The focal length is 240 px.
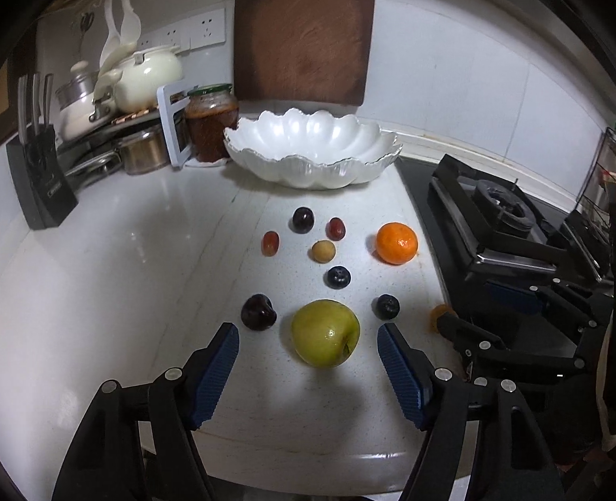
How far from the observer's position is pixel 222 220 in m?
0.289

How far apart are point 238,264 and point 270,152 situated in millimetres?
268

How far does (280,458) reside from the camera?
0.379ft

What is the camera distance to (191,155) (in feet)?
1.405

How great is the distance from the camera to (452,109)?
1.332ft

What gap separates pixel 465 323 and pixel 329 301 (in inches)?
3.65

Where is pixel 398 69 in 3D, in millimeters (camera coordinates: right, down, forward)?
(184, -375, 371)

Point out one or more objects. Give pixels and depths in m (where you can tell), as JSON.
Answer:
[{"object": "glass jar", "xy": [211, 120]}, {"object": "black knife block", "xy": [37, 179]}, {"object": "black gas stove", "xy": [496, 215]}, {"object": "white countertop", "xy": [112, 247], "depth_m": 0.251}, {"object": "cream teapot", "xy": [149, 76]}, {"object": "brown cutting board", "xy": [303, 46]}]

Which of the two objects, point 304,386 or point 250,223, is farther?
point 250,223

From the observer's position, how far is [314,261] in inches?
9.60

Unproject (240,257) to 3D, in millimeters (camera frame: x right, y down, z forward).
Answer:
(-70, 7, 244)

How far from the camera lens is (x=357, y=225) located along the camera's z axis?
28.7 centimetres

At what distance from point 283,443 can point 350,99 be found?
522mm

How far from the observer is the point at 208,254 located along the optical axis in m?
0.246

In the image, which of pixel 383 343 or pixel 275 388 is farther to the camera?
pixel 275 388

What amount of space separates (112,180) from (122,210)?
182mm

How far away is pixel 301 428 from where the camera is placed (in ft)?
0.434

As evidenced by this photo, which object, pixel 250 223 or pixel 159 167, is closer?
pixel 250 223
